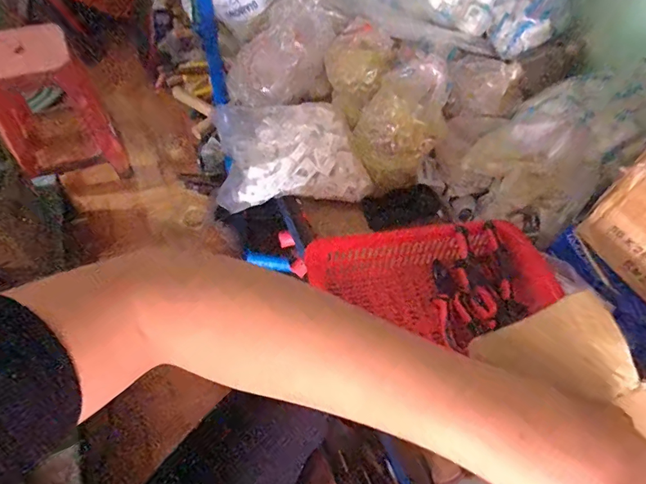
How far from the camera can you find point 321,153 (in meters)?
0.585

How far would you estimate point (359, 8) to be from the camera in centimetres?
62.4

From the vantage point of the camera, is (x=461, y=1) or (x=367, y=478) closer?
(x=461, y=1)

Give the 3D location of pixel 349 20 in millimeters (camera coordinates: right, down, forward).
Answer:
(39, -334, 642)

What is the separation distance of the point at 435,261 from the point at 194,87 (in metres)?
1.363

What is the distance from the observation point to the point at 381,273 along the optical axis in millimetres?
554

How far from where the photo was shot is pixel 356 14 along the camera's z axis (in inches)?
24.90

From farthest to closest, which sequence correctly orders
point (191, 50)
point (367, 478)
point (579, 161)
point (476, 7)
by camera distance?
point (191, 50) → point (367, 478) → point (476, 7) → point (579, 161)

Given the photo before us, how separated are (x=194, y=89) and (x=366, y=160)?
1.215 metres

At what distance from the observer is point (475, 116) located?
635mm

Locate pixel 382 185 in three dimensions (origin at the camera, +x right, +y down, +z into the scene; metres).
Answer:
(0.088, -0.083, 0.624)

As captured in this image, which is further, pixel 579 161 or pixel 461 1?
pixel 461 1

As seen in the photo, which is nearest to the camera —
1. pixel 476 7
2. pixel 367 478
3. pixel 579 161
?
pixel 579 161

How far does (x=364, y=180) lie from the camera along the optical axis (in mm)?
617

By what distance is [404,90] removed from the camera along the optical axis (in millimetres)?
562

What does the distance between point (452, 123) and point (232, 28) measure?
0.434m

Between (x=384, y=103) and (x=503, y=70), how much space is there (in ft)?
0.579

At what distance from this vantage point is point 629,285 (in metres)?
0.439

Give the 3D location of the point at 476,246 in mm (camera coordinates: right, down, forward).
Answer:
(196, 5, 544)

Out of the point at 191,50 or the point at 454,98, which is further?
the point at 191,50

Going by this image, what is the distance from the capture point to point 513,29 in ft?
2.050

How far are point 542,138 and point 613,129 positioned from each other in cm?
7.6

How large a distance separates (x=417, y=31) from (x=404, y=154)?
0.632 feet
